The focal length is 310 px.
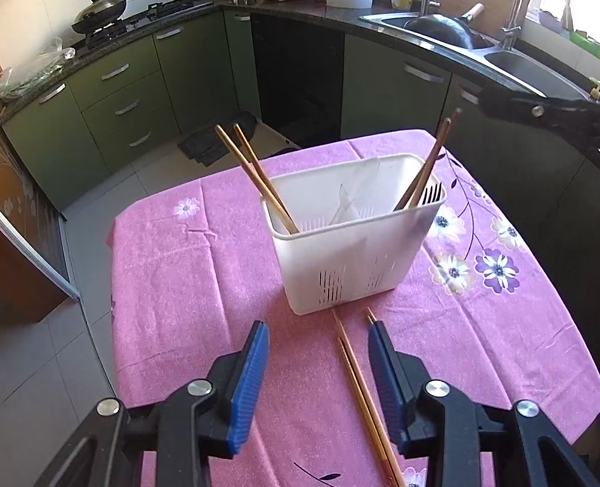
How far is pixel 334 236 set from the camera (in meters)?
0.22

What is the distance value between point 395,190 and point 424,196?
0.04 meters

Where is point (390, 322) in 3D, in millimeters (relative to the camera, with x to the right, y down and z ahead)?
(102, 89, 333)

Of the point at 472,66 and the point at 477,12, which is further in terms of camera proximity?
the point at 477,12

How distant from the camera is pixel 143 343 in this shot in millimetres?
329

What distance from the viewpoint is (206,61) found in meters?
1.44

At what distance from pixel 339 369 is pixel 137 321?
254 millimetres

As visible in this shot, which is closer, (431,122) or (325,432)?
(325,432)

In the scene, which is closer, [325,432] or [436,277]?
[325,432]

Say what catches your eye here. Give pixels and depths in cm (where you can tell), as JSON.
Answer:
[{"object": "white plastic slotted utensil basket", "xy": [351, 271], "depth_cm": 28.2}, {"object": "bench", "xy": [180, 287], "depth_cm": 37.3}, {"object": "fork", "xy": [432, 193]}]

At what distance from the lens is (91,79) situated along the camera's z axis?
1.08 metres

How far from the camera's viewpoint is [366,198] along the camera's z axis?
279mm

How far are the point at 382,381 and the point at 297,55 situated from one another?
129.6 centimetres

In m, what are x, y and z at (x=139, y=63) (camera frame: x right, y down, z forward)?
(-0.811, -0.900, 1.205)

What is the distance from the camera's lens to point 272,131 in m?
1.76

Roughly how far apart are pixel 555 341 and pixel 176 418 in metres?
0.44

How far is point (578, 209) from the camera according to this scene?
529mm

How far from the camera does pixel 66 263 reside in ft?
4.01
